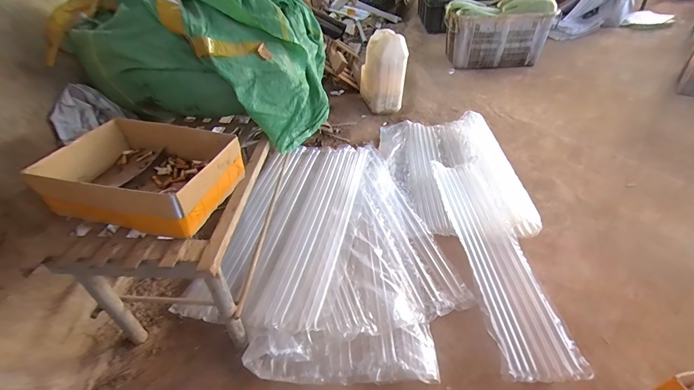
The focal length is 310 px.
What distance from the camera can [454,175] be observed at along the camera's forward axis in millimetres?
1209

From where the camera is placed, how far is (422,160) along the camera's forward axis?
1.356 meters

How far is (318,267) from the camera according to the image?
86.7cm

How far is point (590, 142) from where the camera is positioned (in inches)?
56.77

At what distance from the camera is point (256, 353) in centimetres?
71.3

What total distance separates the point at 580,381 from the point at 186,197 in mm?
916

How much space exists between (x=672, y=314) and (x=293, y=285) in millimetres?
972

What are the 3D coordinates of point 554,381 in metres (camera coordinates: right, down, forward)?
(0.461, 0.414, 0.688)

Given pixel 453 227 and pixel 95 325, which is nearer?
pixel 95 325

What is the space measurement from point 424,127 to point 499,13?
4.553ft

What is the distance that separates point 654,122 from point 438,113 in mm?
1058

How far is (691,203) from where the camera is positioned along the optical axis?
1.095m

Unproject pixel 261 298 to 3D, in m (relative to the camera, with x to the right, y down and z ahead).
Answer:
(-0.224, 0.270, 0.814)

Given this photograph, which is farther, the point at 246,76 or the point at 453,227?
the point at 453,227

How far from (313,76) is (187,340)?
0.809 metres

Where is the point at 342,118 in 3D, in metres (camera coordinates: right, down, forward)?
(-0.026, -0.459, 1.861)

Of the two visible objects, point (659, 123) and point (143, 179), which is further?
point (659, 123)

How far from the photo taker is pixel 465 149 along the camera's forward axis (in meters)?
1.382

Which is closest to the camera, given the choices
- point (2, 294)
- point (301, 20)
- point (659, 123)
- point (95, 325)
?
point (2, 294)

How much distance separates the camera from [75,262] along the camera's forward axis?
1.742 ft

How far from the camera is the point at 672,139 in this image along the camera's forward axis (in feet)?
4.831

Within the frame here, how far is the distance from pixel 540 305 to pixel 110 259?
95.3 cm

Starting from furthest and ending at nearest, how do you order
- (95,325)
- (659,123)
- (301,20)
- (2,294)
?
(659,123), (301,20), (95,325), (2,294)
